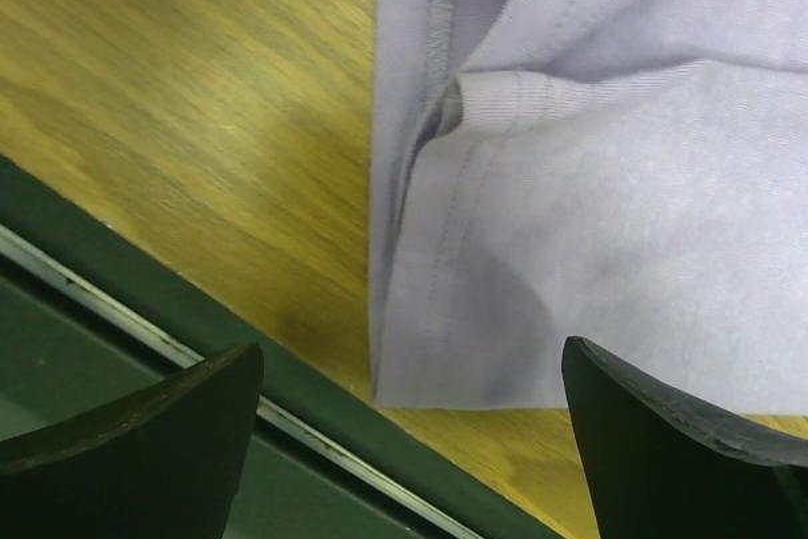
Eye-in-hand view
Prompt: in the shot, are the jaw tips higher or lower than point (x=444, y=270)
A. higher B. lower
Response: B.

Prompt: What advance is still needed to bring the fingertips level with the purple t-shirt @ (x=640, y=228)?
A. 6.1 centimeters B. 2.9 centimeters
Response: B.

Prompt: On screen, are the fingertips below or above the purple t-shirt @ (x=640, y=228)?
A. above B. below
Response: B.

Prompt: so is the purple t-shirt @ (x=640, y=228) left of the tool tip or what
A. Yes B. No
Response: B.

